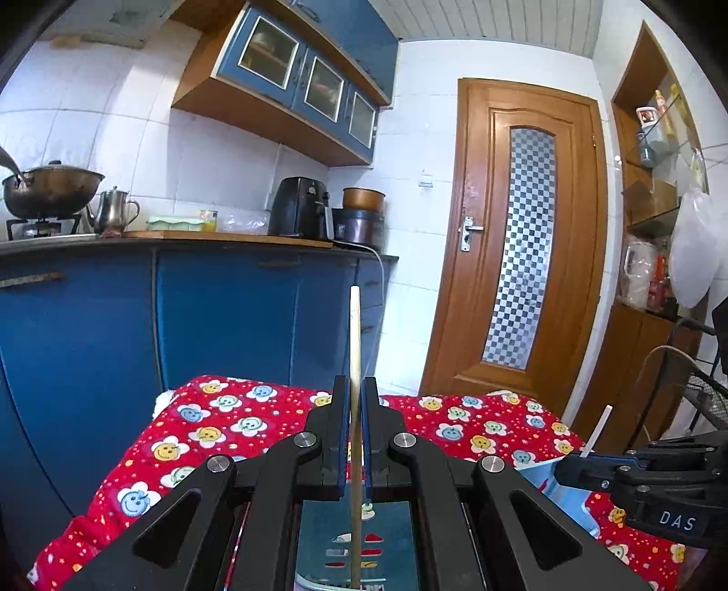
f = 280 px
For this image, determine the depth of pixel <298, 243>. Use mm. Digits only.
795

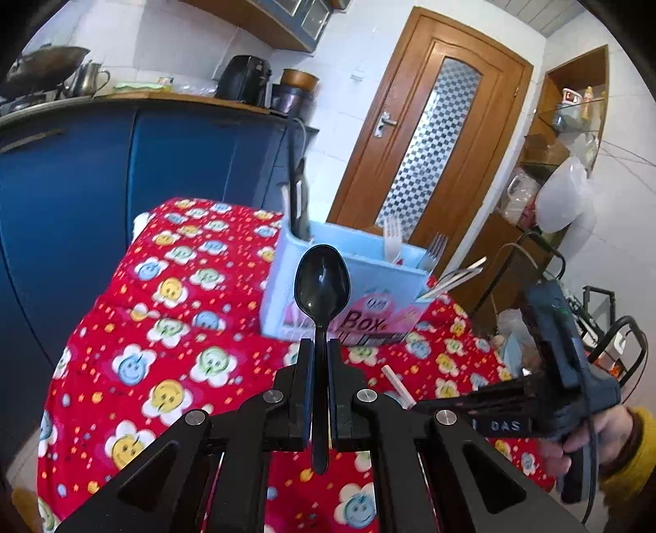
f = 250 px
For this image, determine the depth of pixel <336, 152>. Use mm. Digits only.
1462

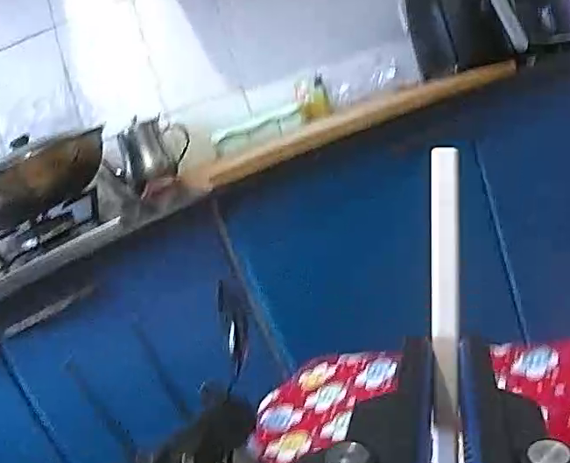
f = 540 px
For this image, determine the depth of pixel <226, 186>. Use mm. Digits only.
768

